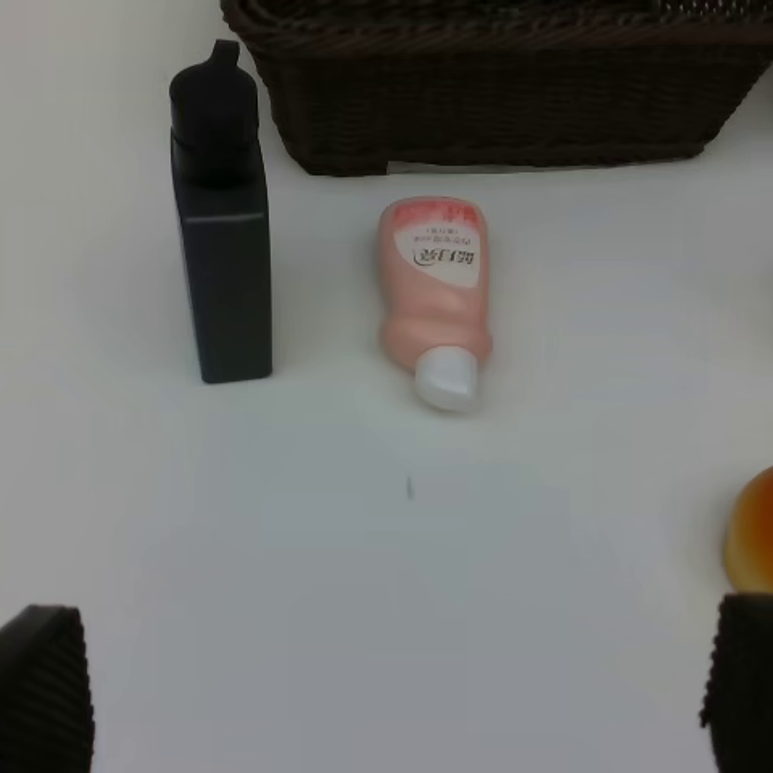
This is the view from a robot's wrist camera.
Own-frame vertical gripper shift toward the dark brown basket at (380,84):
Up.
